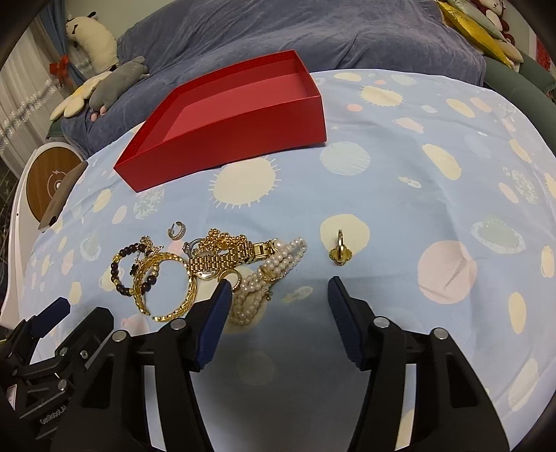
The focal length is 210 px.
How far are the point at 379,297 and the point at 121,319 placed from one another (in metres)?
0.21

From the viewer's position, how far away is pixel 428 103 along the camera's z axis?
0.696 feet

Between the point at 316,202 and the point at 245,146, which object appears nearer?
the point at 316,202

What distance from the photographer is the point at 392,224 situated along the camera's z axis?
139 mm

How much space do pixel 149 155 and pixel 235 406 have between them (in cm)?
23.4

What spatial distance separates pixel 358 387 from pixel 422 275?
80 mm

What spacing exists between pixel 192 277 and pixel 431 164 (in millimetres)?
229

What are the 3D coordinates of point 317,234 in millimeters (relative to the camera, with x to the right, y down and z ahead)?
(28, 6, 149)

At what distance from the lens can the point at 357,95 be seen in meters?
0.24

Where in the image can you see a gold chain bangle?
(166,282)

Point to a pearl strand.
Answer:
(267, 278)

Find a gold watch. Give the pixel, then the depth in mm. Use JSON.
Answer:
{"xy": [226, 261], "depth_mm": 151}

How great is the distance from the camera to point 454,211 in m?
0.13

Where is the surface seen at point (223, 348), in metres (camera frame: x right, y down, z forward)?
(-0.035, 0.079, 0.118)

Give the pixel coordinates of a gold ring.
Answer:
(340, 250)

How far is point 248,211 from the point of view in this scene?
0.568ft

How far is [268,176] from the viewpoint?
0.19 m

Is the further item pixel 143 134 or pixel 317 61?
pixel 317 61

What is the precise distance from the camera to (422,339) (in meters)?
0.06

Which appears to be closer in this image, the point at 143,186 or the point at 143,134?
the point at 143,186

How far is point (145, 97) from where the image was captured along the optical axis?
0.69 m
